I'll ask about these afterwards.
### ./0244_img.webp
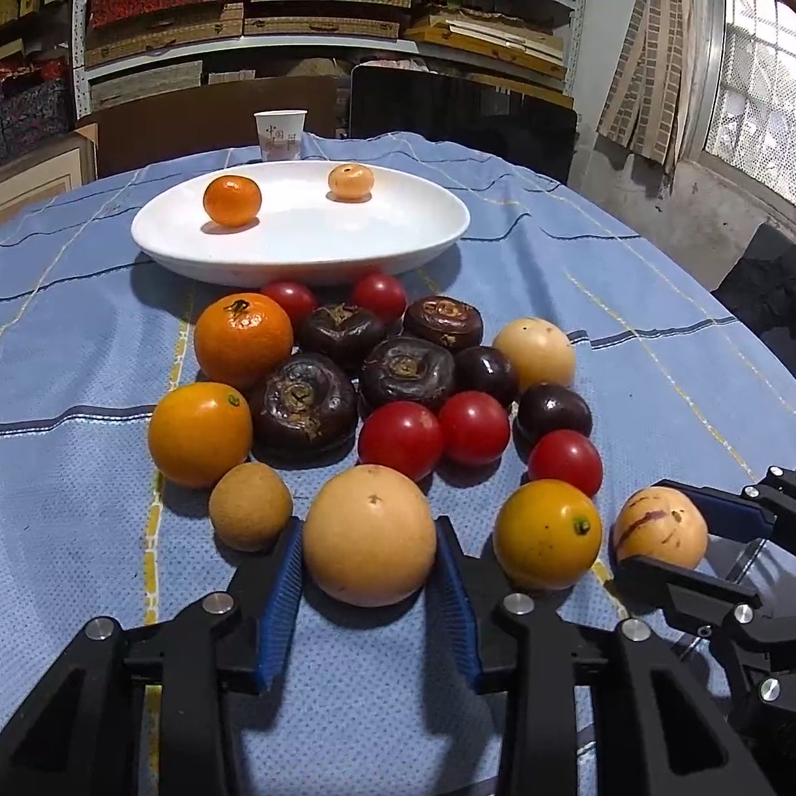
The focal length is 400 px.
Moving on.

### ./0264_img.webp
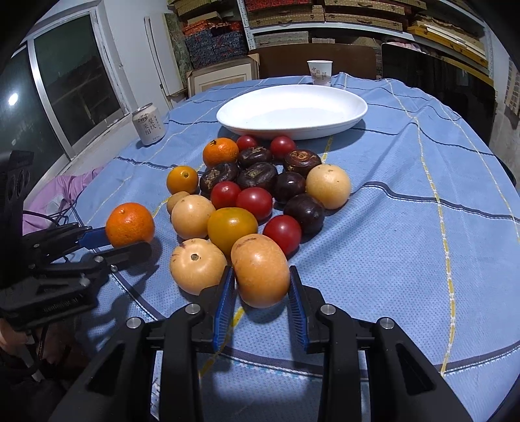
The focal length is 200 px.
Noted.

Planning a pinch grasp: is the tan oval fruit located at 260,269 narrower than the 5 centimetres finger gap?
yes
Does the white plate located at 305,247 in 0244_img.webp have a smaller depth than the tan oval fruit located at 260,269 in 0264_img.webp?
no
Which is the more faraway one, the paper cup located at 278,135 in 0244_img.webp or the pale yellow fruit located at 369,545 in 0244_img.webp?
the paper cup
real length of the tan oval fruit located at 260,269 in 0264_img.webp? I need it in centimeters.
4.3 centimetres
